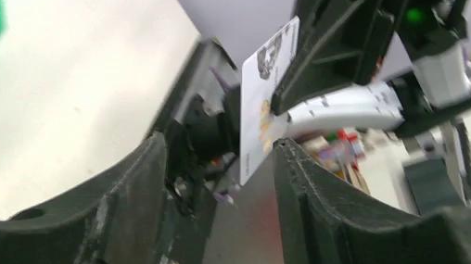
how much do we shift the wrist sideways to center the fingers on the pale credit card at (266, 67)
Tell me briefly.
=> Roughly 0.019 meters right for the pale credit card at (266, 67).
If the gripper moves 0.059 meters in the direction it points, is it still short of the pale credit card at (266, 67), or not? Answer yes or no.
=> No
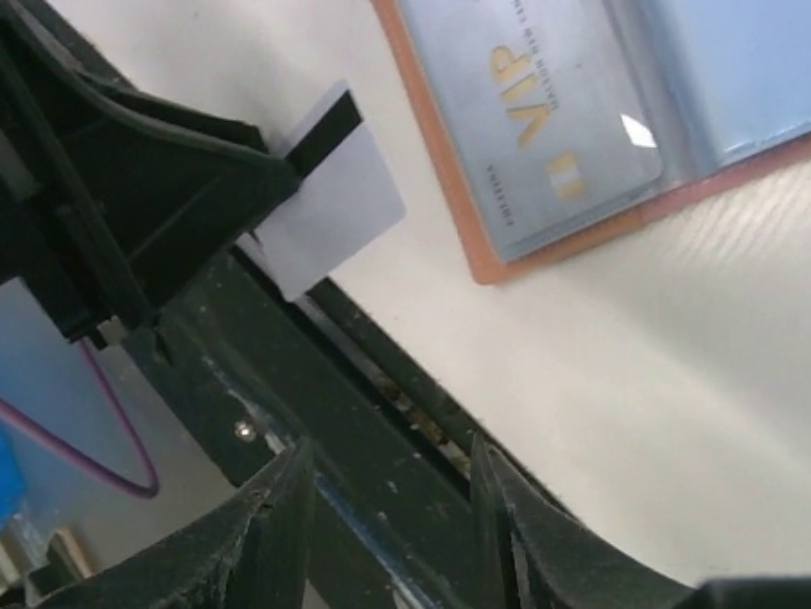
how much do we shift the wrist sideways to center the fingers on the pale grey credit card at (528, 74)
Reply in plain English.
=> Roughly 0.035 meters right for the pale grey credit card at (528, 74).
If the gripper moves 0.07 meters in the direction it points, is it still short of the pale grey credit card at (528, 74), or not? Answer yes or no.
=> Yes
